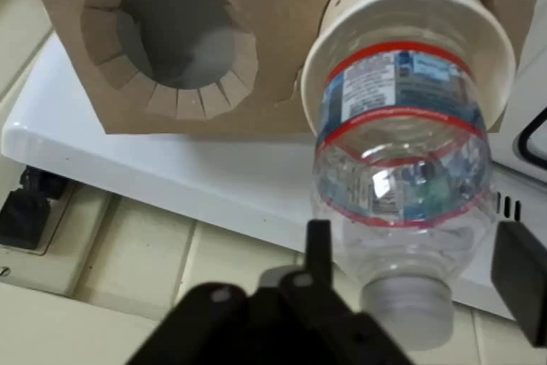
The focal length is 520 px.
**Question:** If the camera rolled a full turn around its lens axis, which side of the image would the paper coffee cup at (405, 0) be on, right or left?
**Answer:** right

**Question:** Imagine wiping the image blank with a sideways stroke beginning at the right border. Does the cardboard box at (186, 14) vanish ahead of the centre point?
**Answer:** no

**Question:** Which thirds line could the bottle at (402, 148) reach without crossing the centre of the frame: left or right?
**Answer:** right

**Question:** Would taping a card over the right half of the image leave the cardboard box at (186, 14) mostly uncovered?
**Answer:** yes

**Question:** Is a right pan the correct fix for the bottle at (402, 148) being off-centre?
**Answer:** yes

